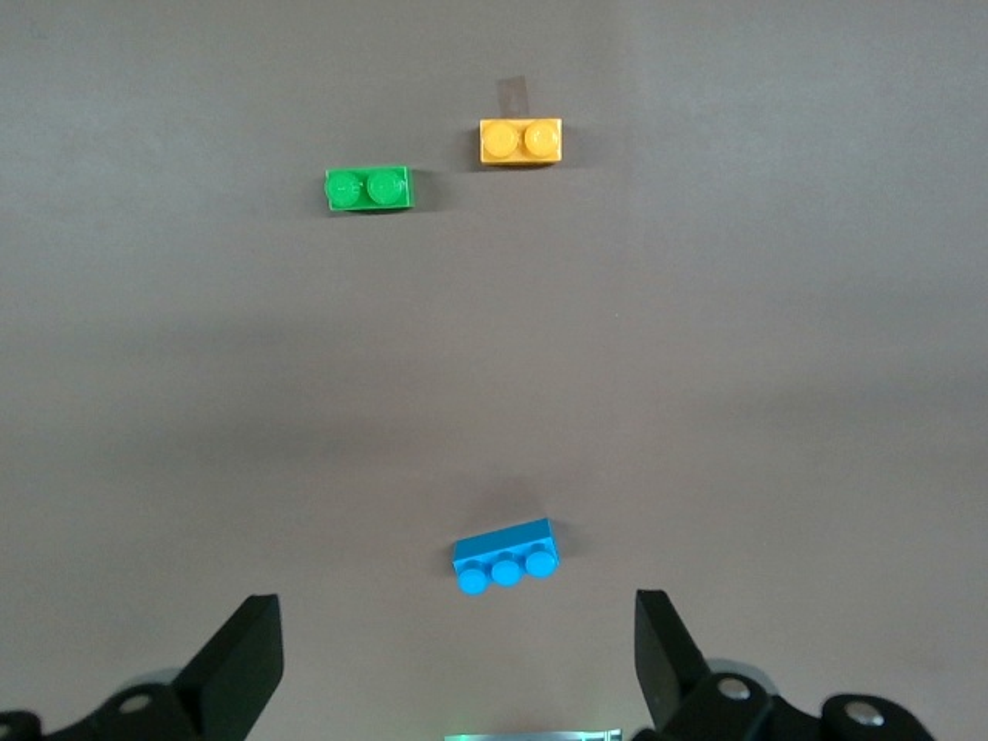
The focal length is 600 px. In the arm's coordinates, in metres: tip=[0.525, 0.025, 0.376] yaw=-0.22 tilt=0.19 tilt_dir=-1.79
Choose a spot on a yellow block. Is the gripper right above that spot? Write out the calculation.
Yellow block: pixel (522, 142)
Going straight down, the gripper lands at: (486, 329)
Gap right in the picture: about 0.031 m
Gap up in the picture: about 0.153 m
Picture right, in the arm's axes = (cos(yaw), sin(yaw)) = (cos(-0.22), sin(-0.22)) = (0.976, -0.218)
Picture up, in the arm's axes = (-sin(yaw), cos(yaw)) = (0.218, 0.976)
Move = gap right * picture right + gap up * picture up = 0.031 * (0.976, -0.218) + 0.153 * (0.218, 0.976) = (0.064, 0.143) m
Goal = tip + move = (0.525, 0.025) + (0.064, 0.143) = (0.589, 0.168) m
Distance to move = sqrt(0.064^2 + 0.143^2) = 0.157 m
Lined up (within 0.02 m)? 0.157 >= 0.02, so no
